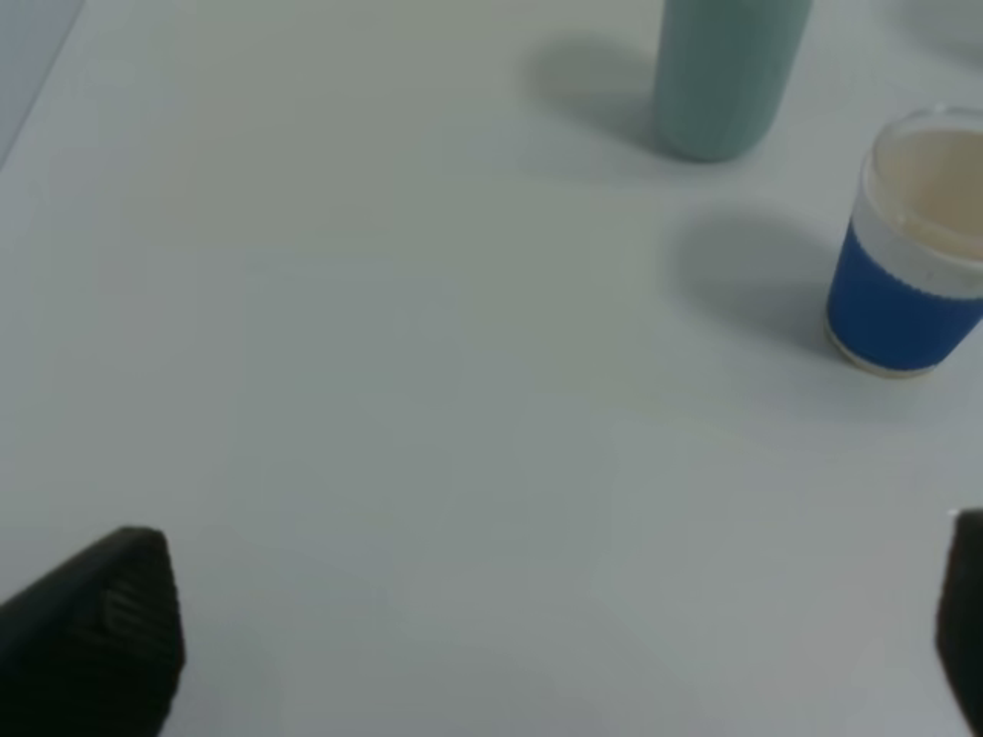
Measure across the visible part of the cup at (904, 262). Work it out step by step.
Actual size: about 10.0 cm
Opposite edges: (904, 118), (904, 373)
Apparent size = 373 - 118 = 255 px
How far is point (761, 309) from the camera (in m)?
0.40
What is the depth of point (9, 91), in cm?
47.2
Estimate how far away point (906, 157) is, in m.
0.34
